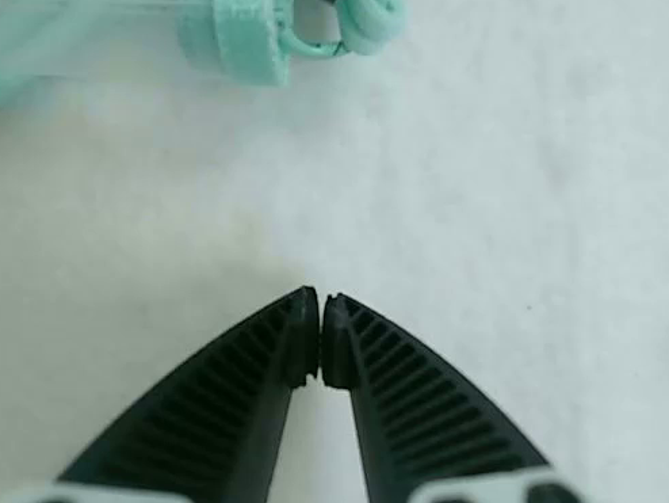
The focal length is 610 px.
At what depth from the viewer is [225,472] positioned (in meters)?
0.088

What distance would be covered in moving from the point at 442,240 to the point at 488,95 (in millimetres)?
40

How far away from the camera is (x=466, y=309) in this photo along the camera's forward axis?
153 millimetres

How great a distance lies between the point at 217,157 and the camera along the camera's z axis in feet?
0.505

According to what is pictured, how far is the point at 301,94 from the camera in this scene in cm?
15.6

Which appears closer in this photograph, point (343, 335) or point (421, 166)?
point (343, 335)

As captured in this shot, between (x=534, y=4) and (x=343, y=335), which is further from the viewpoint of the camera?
(x=534, y=4)

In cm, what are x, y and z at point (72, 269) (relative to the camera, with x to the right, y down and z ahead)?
(-6.2, 0.4, 14.9)

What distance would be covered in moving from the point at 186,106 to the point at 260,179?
2.6cm

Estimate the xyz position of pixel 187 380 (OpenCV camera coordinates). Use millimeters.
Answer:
(-24, 21, 104)

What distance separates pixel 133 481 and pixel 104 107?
0.100 meters

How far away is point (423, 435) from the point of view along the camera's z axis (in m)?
0.092

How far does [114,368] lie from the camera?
0.148 m

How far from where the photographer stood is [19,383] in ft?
0.479

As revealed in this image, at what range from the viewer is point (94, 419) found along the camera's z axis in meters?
0.146

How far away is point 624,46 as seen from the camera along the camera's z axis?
6.21 inches

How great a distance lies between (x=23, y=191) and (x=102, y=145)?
2.1cm

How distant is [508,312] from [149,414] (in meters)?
0.093

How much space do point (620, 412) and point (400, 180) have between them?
0.263 ft

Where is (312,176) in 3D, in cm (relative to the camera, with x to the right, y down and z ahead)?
(-0.6, -1.9, 15.4)
